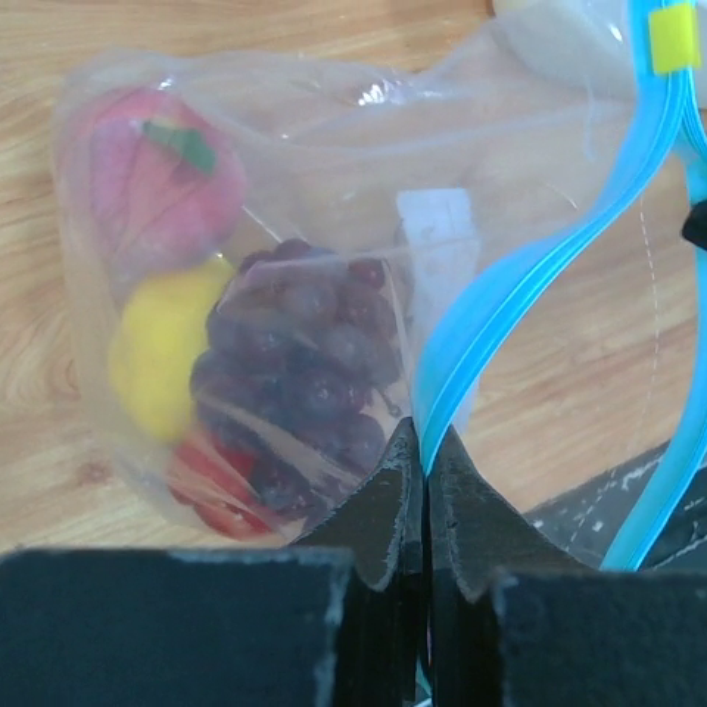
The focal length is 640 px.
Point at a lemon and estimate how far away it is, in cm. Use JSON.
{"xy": [158, 342], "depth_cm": 30.2}
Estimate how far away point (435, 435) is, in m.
0.125
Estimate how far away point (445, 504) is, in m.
0.096
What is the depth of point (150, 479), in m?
0.305
